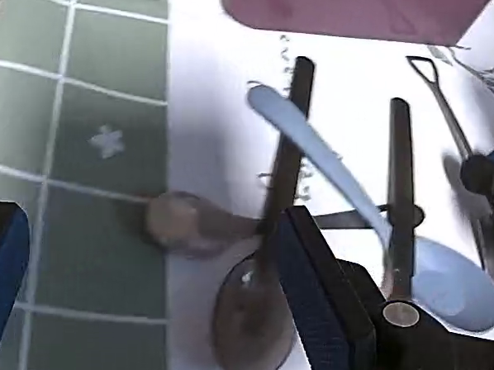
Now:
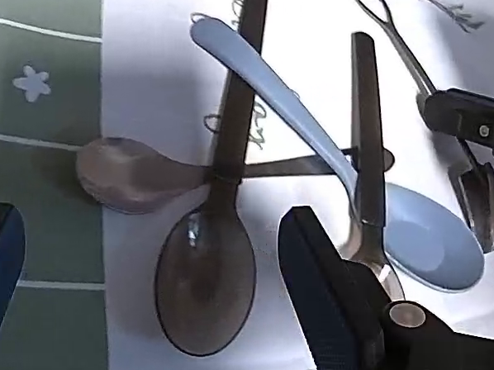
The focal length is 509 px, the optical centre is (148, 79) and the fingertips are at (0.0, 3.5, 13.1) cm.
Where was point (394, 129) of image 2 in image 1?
[424, 187]
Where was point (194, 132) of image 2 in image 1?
[249, 189]
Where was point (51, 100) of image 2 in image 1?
[124, 157]
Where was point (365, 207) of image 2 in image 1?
[397, 258]
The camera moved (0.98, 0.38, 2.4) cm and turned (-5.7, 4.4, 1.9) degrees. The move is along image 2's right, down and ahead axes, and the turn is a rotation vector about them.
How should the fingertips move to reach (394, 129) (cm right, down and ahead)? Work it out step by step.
In image 1: (424, 187)
Lens distortion: too large to triangulate
Depth ≈ 21.5 cm
Right of the camera ≈ 11.3 cm
Down from the camera ≈ 2.3 cm
From the fingertips = (right, down, depth) - fingertips = (11.3, 2.3, 21.5) - (0.0, 3.5, 13.1) = (11.3, -1.2, 8.4) cm
Between the fingers? no
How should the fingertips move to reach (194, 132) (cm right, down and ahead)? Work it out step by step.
In image 1: (249, 189)
Lens distortion: too large to triangulate
Depth ≈ 19.0 cm
Right of the camera = (x - centre x) · depth / focal length = (194 - 148) · 19.0 / 509 = 1.7 cm
Down from the camera = (y - centre y) · depth / focal length = (132 - 79) · 19.0 / 509 = 2.0 cm
From the fingertips = (right, down, depth) - fingertips = (1.7, 2.0, 19.0) - (0.0, 3.5, 13.1) = (1.7, -1.5, 5.9) cm
Between the fingers? no
